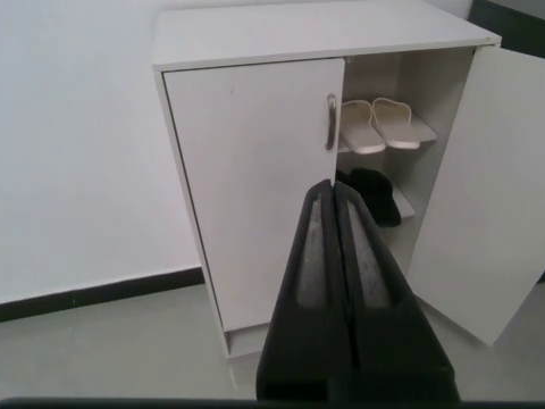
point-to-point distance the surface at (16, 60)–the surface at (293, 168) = 51.1 centimeters.
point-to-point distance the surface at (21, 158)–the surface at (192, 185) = 44.1 centimeters.
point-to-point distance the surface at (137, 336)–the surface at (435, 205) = 80.7 centimeters.
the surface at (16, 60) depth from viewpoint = 67.0 centimeters.
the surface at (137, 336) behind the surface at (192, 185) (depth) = 44.0 centimeters.
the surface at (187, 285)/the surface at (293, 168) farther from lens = The surface at (187, 285).
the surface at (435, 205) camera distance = 72.8 centimeters.
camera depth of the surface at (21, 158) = 77.6 centimeters.
